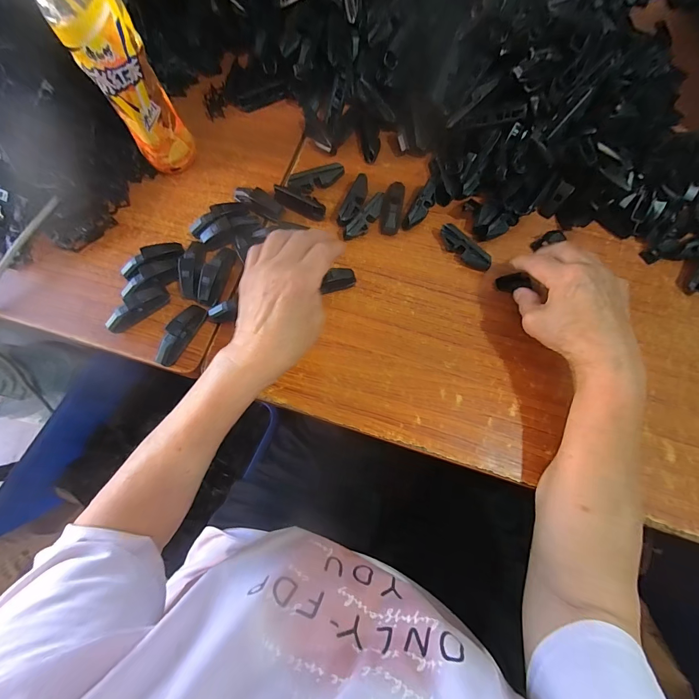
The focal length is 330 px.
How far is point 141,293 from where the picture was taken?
1.230 ft

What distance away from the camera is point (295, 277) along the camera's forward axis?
27.4 cm

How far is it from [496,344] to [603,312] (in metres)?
0.10

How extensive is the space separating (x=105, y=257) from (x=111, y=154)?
140 mm

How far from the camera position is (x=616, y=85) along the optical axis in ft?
1.26

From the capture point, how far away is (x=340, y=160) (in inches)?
17.74

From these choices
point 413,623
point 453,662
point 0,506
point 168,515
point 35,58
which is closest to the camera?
point 453,662

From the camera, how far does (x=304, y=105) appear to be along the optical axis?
47.6 centimetres

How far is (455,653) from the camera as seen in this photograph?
0.23 metres

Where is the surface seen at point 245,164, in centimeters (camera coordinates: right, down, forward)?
(-14.3, -25.4, 45.6)

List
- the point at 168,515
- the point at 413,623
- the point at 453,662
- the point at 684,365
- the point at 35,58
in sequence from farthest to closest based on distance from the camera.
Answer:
the point at 35,58, the point at 684,365, the point at 168,515, the point at 413,623, the point at 453,662

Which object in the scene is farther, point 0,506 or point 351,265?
point 0,506

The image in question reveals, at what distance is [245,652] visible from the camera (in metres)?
0.20

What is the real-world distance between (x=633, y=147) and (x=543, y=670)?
531mm

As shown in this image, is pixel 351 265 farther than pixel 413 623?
Yes

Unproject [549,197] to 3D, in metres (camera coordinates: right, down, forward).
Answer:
(0.244, -0.185, 0.406)

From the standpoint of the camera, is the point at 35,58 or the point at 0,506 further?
the point at 0,506

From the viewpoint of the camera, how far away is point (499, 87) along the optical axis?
1.328 feet

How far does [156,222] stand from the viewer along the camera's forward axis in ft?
1.41

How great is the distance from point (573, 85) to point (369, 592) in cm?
57.5

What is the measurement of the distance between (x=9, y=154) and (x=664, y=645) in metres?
1.29

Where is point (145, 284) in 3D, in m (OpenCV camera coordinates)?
(-0.233, -0.075, 0.379)
